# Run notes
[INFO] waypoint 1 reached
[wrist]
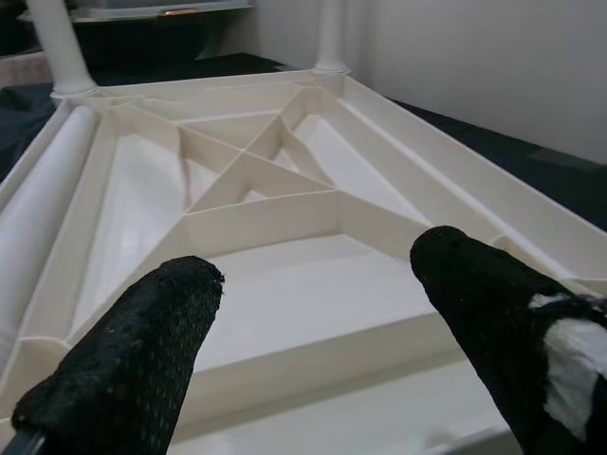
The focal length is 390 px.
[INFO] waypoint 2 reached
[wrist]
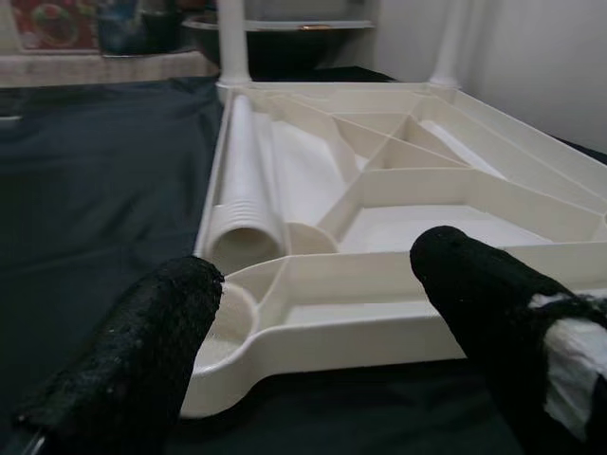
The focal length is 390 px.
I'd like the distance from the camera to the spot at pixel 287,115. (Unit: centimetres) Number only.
50.6
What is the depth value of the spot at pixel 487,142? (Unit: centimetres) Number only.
42.7
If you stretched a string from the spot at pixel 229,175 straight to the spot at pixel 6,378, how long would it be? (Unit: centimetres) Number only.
16.8
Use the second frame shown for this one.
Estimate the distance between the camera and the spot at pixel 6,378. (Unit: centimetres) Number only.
18.6
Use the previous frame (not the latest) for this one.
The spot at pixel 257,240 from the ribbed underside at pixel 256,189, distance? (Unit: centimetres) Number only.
5.9
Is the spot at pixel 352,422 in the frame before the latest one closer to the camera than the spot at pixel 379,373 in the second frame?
yes
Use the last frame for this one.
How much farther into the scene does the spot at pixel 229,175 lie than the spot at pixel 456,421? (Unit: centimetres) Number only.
10.5
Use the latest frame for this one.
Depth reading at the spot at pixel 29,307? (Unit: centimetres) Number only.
22.6
